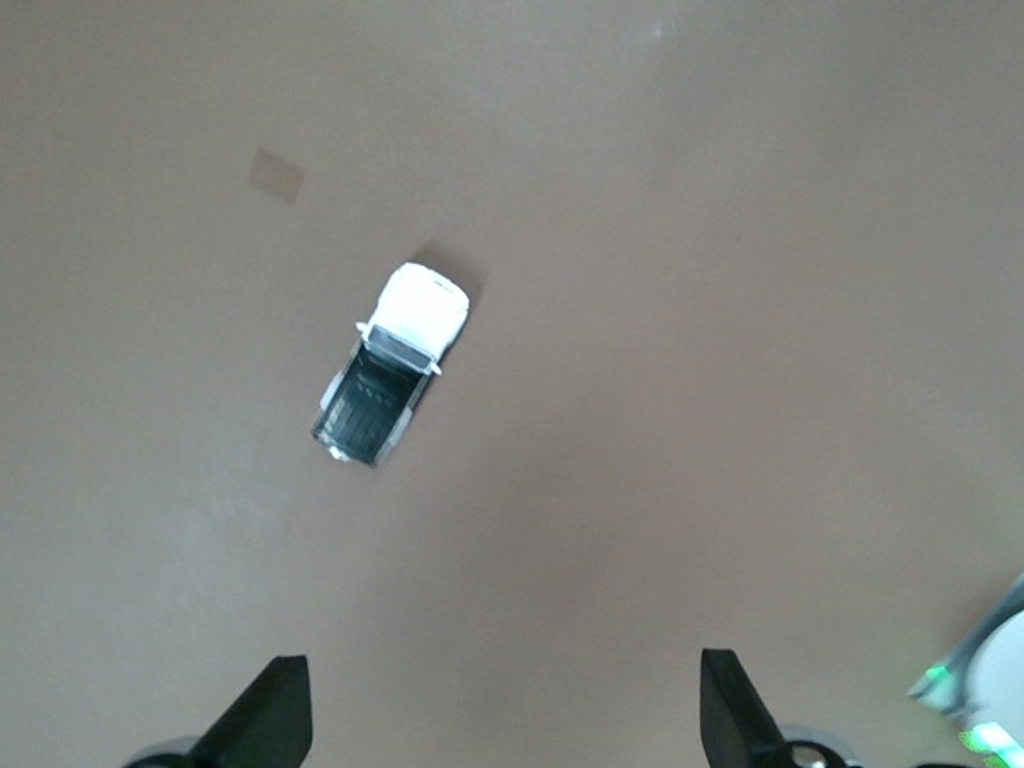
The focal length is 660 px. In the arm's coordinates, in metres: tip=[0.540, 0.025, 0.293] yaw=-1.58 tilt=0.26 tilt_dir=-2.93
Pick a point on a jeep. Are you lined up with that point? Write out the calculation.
Jeep: at (391, 363)
Going straight down, the gripper lands at: (508, 359)
Offset right in the image ≈ -0.072 m
Offset up in the image ≈ 0.009 m
Image right, in the arm's axes = (cos(yaw), sin(yaw)) = (cos(-1.58), sin(-1.58)) = (-0.009, -1.000)
Image up, in the arm's axes = (-sin(yaw), cos(yaw)) = (1.000, -0.009)
Move = offset right × image right + offset up × image up = -0.072 × (-0.009, -1.000) + 0.009 × (1.000, -0.009) = (0.010, 0.072) m
Goal = tip + move = (0.540, 0.025) + (0.010, 0.072) = (0.550, 0.097) m
Distance to move = √(0.010² + 0.072²) = 0.073 m
Lined up (within 0.02 m)? 0.073 ≥ 0.02, so no
